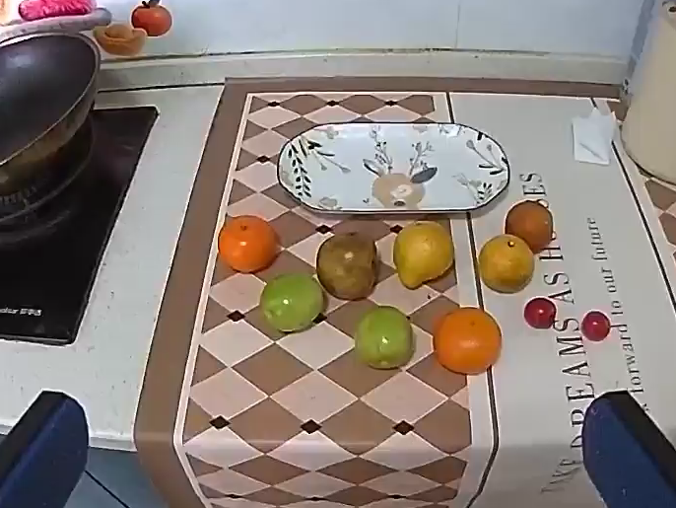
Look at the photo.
### When carrying the empty oval plate at <394, 167> past obstacles, does the arm need less clearance than with the yellow pear at <424, 253>?
no

### Would someone be mistaken to describe the brown pear at <348, 265> as smaller than the empty oval plate at <394, 167>?
no

